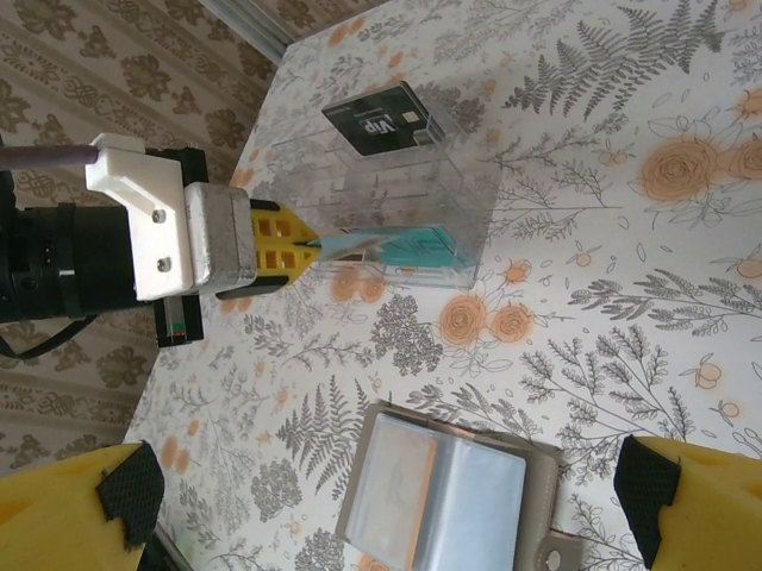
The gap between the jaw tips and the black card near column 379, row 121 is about 29.9 cm.
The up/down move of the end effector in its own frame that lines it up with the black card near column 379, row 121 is 3.6 cm up.
